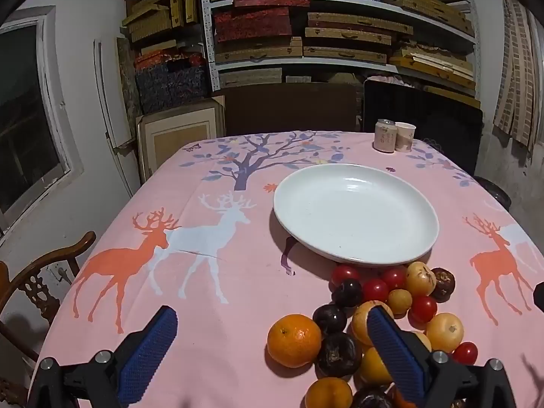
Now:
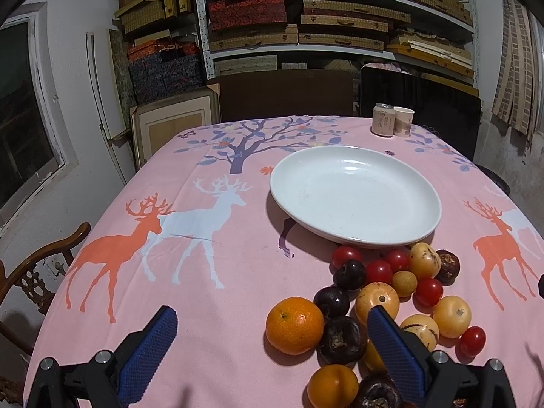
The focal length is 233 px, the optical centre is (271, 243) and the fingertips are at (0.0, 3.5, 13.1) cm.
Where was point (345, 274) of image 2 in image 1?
[343, 293]
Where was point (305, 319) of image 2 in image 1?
[304, 335]
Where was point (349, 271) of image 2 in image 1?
[347, 290]
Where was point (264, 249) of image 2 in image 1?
[267, 267]
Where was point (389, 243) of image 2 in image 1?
[387, 262]
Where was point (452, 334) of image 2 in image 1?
[444, 350]
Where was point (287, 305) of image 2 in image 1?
[287, 321]
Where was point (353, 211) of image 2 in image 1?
[353, 230]
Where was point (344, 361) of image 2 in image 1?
[340, 374]
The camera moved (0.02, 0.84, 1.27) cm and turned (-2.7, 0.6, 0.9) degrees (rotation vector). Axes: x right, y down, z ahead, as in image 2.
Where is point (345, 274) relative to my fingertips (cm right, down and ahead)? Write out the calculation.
In image 1: (343, 293)
Lens distortion: small
Corrected for the turn = (343, 293) rotated by (2.7, -0.6, -0.9) degrees = (340, 280)
Shift in y = 280 - 274 = 6 px, too small to triangulate
Depth by eye: about 20.8 cm
Right of the camera: about 7.0 cm
Down from the camera: about 2.9 cm
Offset = (right, down, depth) - fingertips = (7.0, 2.9, 20.8) - (0.0, 3.5, 13.1) = (7.0, -0.6, 7.7) cm
Would closing now pinch that exact spot? no
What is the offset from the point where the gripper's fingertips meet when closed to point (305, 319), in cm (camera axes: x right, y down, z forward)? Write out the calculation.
In image 1: (304, 335)
Lens distortion: small
Corrected for the turn = (304, 335) rotated by (2.7, -0.6, -0.9) degrees = (302, 322)
Shift in x = 302 - 305 = -3 px, too small to triangulate
Depth by eye: about 16.5 cm
Right of the camera: about 2.5 cm
Down from the camera: about 5.6 cm
Offset = (right, down, depth) - fingertips = (2.5, 5.6, 16.5) - (0.0, 3.5, 13.1) = (2.5, 2.1, 3.4) cm
Would closing now pinch that exact spot? no
